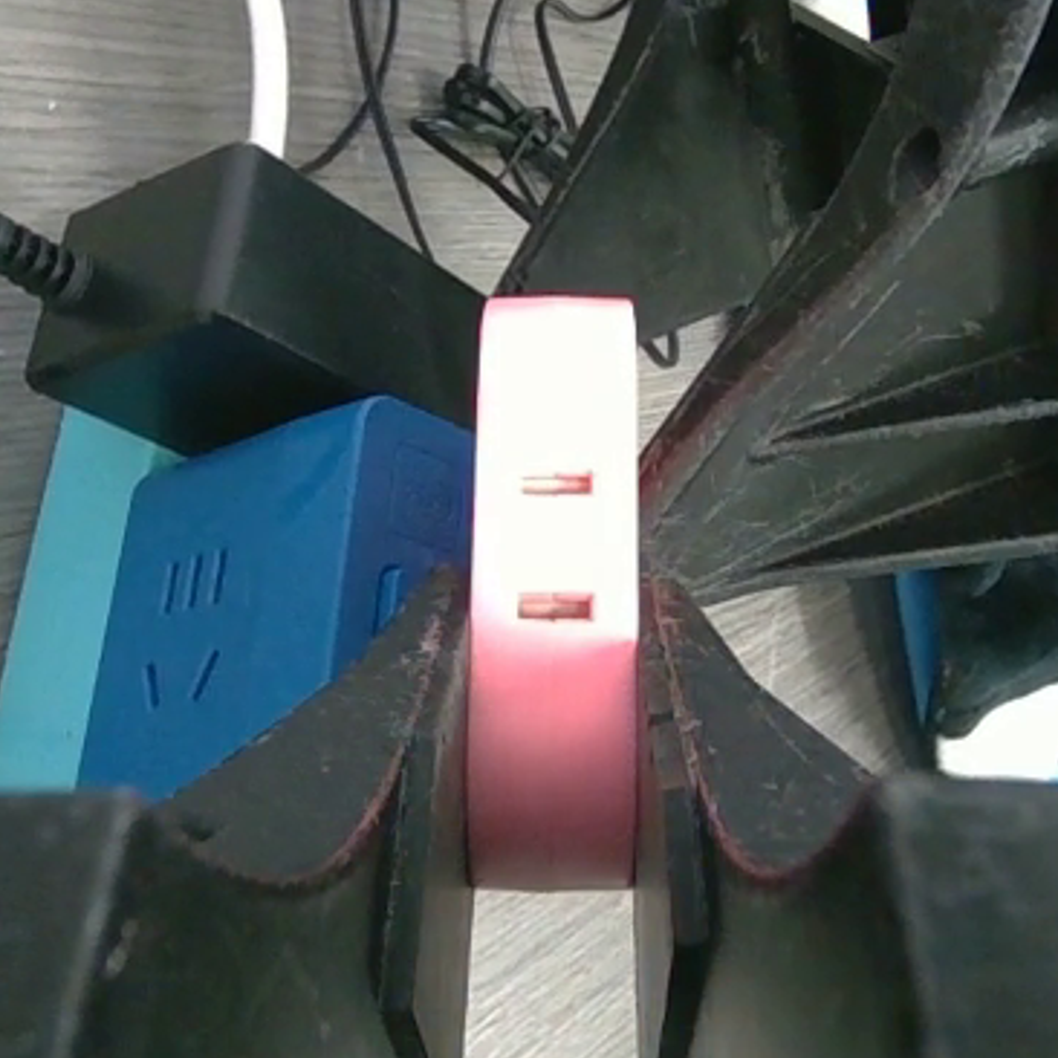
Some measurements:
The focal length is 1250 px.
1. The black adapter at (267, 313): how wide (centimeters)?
4.2 cm or so.
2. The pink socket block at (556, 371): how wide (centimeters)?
1.6 cm or so.
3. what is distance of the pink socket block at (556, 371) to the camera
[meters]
0.129 m.
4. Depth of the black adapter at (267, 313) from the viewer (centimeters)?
It's about 17.1 cm away.
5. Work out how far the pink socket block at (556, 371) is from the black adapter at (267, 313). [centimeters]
I'd say 5.9 cm.
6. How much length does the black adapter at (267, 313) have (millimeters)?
Roughly 63 mm.
